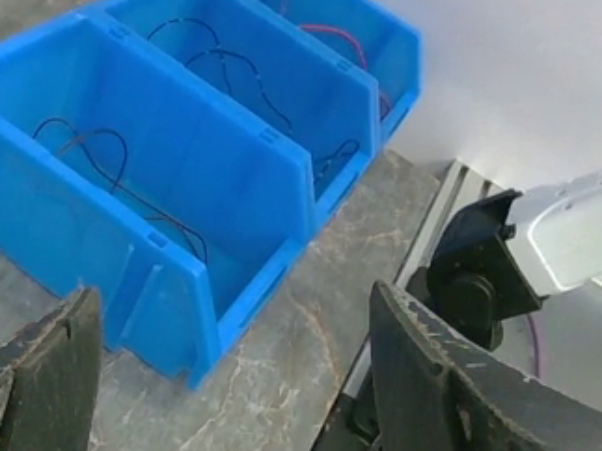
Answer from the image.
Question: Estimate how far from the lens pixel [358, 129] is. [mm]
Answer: 653 mm.

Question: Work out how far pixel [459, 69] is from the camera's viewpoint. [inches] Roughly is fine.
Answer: It's roughly 31 in from the lens.

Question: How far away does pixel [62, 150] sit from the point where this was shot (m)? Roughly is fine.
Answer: It's about 0.55 m away.

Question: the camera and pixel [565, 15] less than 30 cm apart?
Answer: no

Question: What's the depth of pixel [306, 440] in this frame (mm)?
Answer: Roughly 501 mm from the viewpoint.

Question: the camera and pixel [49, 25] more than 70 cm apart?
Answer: no

